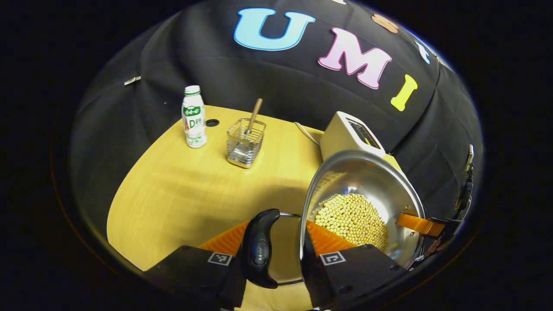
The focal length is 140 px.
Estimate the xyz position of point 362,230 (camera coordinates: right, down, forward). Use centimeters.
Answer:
(13.9, 13.3, 16.2)

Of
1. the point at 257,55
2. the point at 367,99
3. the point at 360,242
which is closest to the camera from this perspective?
the point at 360,242

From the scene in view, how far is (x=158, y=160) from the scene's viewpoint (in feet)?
0.926

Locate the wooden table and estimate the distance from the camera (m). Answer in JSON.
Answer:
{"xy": [181, 190], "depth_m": 0.254}

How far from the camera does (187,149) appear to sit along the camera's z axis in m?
0.347

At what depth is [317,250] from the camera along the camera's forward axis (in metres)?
0.070

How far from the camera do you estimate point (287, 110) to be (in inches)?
24.30

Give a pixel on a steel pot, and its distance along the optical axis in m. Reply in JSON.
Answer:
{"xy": [367, 182], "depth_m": 0.210}

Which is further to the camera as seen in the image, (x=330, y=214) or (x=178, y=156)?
(x=178, y=156)

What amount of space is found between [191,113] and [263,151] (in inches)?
9.76

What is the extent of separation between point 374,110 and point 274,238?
2.566ft

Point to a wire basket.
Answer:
(246,143)

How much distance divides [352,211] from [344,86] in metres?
0.599

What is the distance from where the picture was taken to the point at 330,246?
2.89 inches

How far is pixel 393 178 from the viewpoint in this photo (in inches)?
7.21

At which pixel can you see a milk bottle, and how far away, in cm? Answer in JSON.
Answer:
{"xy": [193, 116], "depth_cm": 28.8}

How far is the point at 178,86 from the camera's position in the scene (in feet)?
1.537

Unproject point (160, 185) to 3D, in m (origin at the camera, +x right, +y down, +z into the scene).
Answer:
(-0.277, 0.077, 0.237)

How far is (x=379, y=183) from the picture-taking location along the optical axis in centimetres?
20.3

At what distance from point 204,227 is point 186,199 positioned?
0.272 ft

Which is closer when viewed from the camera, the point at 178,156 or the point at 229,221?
the point at 229,221
